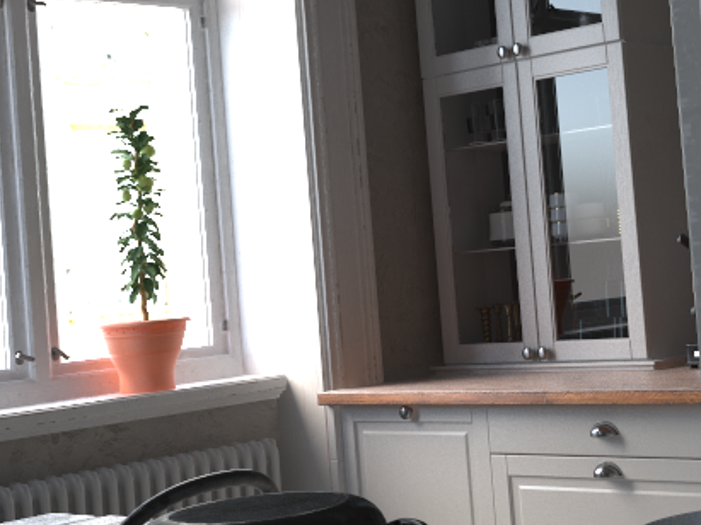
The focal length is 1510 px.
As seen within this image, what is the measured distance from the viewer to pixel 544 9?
4390 millimetres

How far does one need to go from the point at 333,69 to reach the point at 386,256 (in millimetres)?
600

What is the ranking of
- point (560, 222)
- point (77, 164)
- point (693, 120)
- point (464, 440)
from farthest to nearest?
point (77, 164), point (560, 222), point (464, 440), point (693, 120)

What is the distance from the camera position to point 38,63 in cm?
441

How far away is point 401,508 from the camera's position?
4.28 meters

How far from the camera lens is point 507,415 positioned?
3.96m

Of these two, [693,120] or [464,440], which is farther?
[464,440]

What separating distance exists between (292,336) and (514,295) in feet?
2.20

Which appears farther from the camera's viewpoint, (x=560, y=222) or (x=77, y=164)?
(x=77, y=164)

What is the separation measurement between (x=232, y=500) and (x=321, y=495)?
0.21ft

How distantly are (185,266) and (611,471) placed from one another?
18.5 ft

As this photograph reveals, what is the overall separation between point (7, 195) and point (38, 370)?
0.49m

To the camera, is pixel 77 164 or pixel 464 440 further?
pixel 77 164

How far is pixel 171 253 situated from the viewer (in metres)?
9.02

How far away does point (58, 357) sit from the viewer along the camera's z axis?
440 cm

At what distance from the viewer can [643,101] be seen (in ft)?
13.8

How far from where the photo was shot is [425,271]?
4.82 metres

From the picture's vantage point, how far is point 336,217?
4.55 metres

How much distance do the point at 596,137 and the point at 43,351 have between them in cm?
164

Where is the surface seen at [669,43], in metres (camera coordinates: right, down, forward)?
(0.93, -0.64, 4.33)

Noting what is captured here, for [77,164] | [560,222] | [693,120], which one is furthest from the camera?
[77,164]

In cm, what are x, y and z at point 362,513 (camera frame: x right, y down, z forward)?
(1, 16, 100)

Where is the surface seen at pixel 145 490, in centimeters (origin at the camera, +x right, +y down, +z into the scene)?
(-54, 61, 423)
